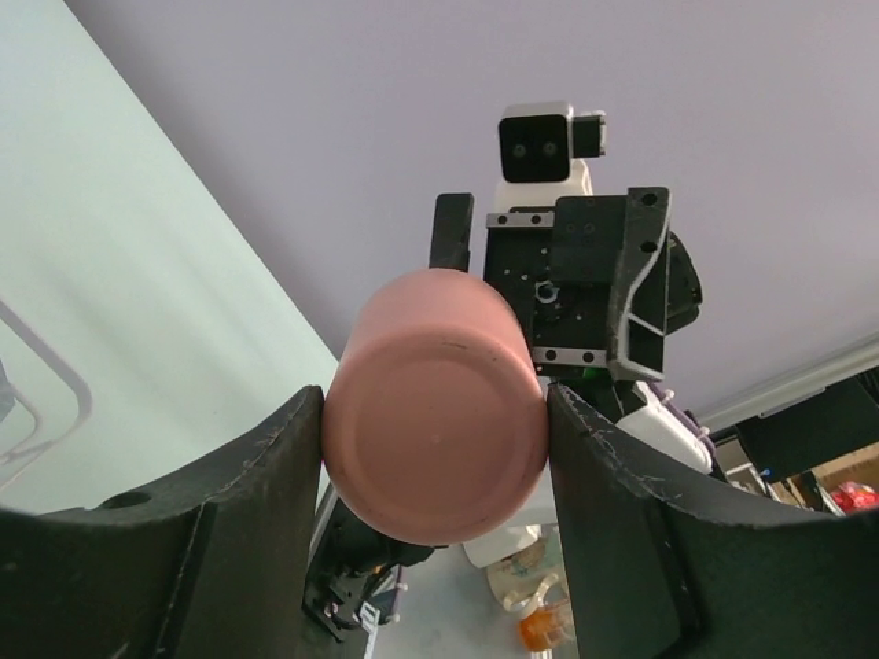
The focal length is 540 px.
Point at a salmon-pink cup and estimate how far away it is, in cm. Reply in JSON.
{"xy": [434, 440], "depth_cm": 13.9}
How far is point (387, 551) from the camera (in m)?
0.560
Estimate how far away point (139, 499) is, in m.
0.075
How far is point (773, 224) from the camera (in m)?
0.768
